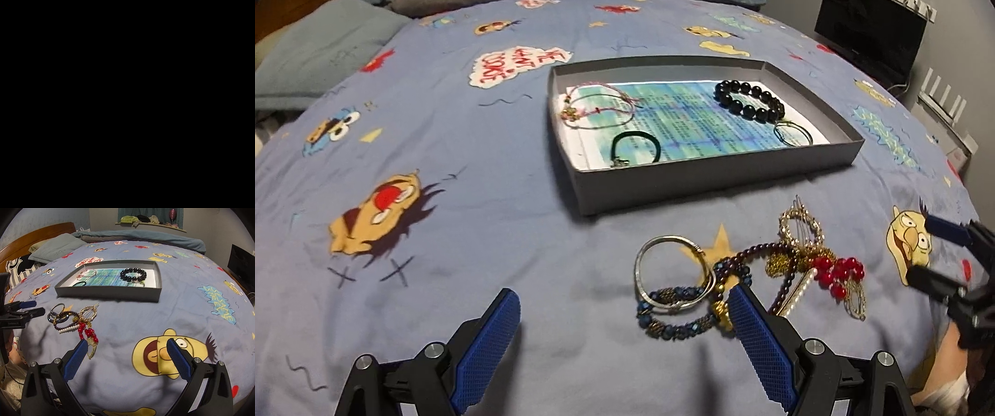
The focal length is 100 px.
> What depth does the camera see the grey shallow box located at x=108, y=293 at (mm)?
Roughly 209 millimetres
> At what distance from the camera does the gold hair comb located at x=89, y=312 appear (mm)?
Roughly 197 millimetres
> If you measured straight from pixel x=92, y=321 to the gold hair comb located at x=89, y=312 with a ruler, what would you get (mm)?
Roughly 26 millimetres
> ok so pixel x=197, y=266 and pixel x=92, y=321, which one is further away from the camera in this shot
Pixel x=197, y=266
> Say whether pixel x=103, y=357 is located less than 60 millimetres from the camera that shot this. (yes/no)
No
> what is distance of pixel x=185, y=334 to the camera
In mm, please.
Roughly 149 millimetres
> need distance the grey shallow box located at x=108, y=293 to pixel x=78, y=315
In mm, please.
Roughly 82 millimetres
